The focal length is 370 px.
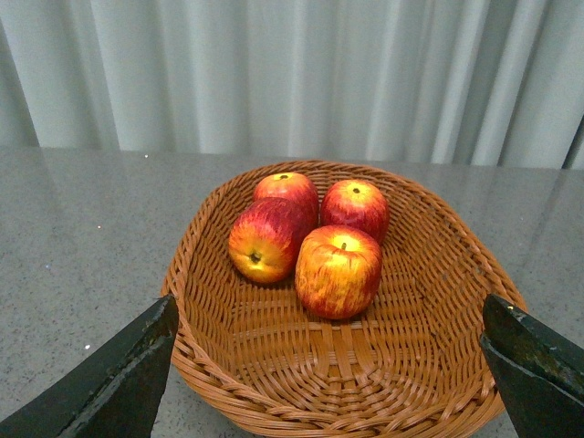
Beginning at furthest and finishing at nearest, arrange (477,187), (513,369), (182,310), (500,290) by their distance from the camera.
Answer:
(477,187) → (500,290) → (182,310) → (513,369)

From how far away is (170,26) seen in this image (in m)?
0.597

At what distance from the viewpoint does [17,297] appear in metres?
0.320

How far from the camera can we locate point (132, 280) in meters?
0.344

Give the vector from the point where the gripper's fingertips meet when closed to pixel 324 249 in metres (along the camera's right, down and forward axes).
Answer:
(0.015, -0.003, 0.167)

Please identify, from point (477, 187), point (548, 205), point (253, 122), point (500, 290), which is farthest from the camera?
point (253, 122)

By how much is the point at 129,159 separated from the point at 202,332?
49.2cm

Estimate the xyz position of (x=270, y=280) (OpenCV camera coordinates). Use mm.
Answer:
(-18, 49, 316)

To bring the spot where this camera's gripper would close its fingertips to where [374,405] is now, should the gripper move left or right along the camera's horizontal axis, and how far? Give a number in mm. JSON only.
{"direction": "right", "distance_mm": 43}

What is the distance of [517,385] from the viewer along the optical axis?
8.4 cm

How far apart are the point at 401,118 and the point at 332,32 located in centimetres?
18.5

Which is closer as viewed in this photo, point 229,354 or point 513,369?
point 513,369

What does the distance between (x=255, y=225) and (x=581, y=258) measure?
0.366 meters

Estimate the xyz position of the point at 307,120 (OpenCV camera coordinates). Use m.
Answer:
(0.029, -0.181, 0.638)

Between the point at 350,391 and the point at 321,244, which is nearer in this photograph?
the point at 350,391

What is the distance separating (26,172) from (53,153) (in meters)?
0.087

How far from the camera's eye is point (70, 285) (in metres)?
0.336

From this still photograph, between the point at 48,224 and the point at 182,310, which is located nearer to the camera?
the point at 182,310

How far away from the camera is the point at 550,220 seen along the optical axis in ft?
1.550

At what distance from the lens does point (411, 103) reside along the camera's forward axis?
0.637 metres

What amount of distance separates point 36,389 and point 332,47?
58.7 centimetres

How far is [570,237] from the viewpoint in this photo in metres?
0.437

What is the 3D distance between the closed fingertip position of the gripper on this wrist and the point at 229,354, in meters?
0.173

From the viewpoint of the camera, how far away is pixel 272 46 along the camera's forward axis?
0.600 m

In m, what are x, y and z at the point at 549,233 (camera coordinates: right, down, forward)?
(0.318, 0.011, 0.444)

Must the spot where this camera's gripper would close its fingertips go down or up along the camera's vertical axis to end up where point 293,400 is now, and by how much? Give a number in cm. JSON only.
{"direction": "down", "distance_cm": 8.9}

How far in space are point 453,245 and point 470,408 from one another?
16.5 cm
